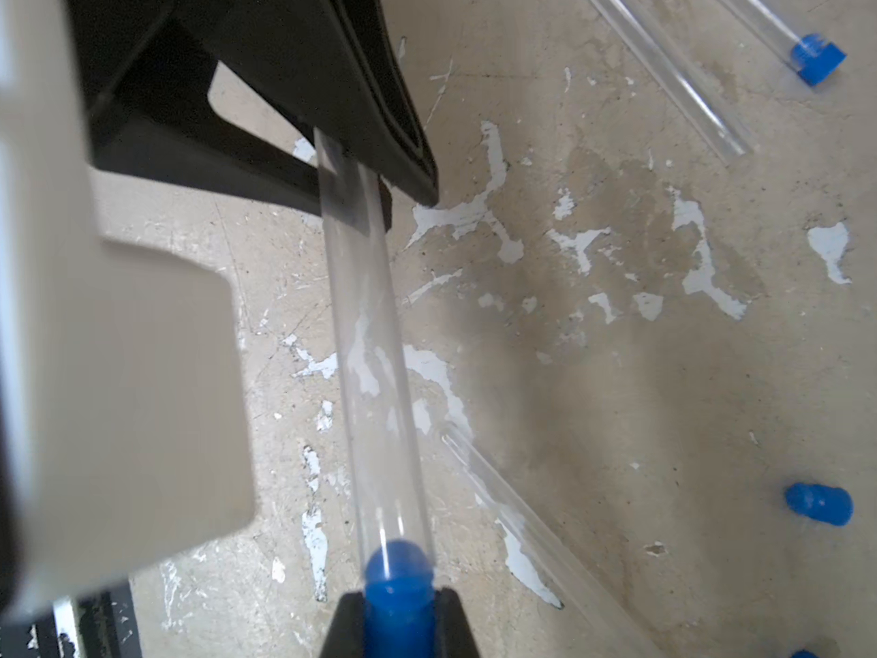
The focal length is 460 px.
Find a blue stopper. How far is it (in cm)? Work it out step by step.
Position in the image: (401, 594)
Edges: (365, 614), (433, 615)
Apparent span = √((433 - 365)² + (615 - 614)²) = 68 px
True span ≈ 1.3 cm
Distance from the camera = focal length · true span / apparent span = 460 · 1.3 / 68 = 8.8 cm
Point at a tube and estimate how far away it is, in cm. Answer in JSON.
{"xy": [715, 119], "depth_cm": 23.9}
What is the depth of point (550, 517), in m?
0.223
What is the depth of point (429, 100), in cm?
24.2
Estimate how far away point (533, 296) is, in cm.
23.2
